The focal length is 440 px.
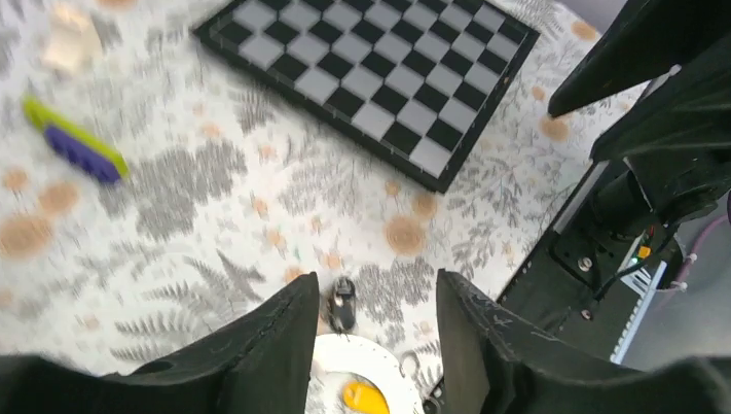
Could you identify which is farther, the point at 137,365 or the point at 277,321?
the point at 137,365

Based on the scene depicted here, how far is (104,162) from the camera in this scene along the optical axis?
380 mm

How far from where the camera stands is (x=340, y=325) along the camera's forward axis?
1.254ft

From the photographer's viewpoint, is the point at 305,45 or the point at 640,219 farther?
the point at 305,45

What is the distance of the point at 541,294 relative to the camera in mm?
439

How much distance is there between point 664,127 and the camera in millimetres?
192

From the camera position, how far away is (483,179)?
1.615 ft

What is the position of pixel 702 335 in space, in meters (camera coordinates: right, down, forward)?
(0.366, 0.139, 0.455)

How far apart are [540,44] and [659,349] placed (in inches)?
16.68

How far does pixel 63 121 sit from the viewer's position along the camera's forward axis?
15.26 inches

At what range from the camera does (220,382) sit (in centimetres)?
6.2

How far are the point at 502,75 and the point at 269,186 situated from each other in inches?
12.54

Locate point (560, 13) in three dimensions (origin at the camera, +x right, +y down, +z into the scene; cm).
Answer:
(29.7, -29.2, 66.5)

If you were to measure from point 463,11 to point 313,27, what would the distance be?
0.682ft

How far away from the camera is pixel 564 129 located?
55.6 centimetres

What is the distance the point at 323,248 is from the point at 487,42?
13.89 inches

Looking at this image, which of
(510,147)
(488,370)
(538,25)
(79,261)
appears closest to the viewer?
(488,370)

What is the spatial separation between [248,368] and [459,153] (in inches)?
16.83

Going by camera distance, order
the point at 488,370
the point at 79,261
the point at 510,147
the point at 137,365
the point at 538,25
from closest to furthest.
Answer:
the point at 488,370 < the point at 137,365 < the point at 79,261 < the point at 510,147 < the point at 538,25

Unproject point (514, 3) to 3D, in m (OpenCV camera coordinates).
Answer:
(0.221, -0.299, 0.652)

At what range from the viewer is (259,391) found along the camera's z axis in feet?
0.26

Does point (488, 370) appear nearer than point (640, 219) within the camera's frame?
Yes

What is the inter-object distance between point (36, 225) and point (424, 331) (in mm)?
343
